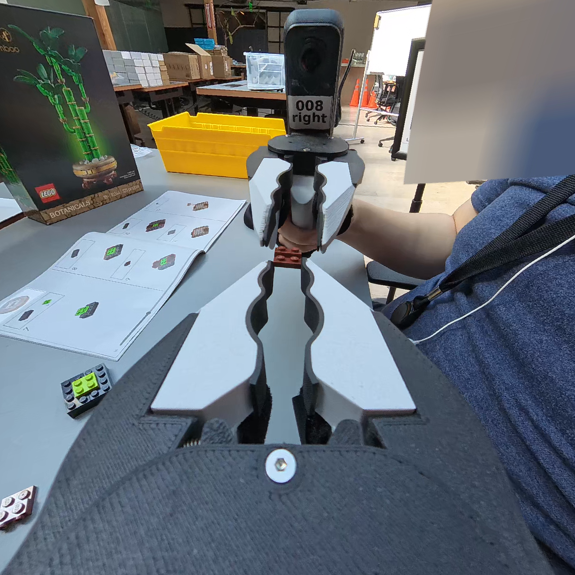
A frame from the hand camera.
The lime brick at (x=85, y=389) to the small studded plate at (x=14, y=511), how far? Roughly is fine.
Approx. 8 cm.
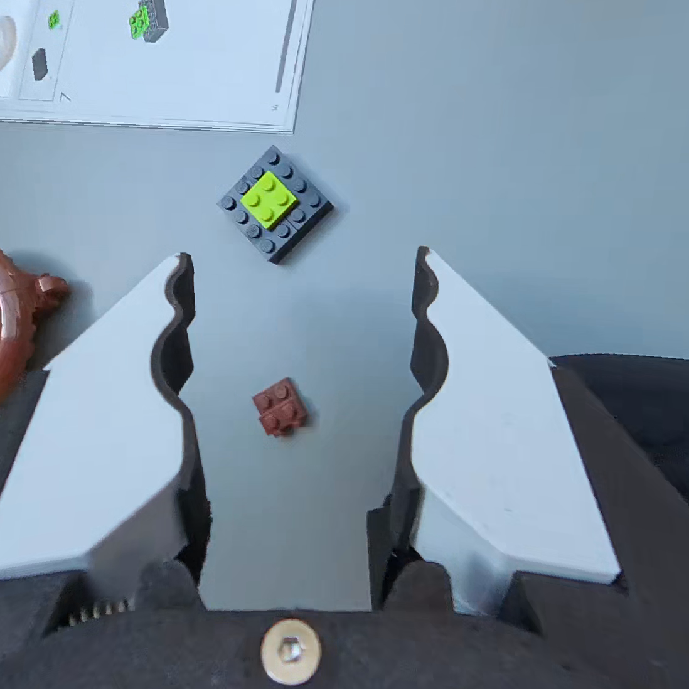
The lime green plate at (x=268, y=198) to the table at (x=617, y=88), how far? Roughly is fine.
Approx. 13 cm.
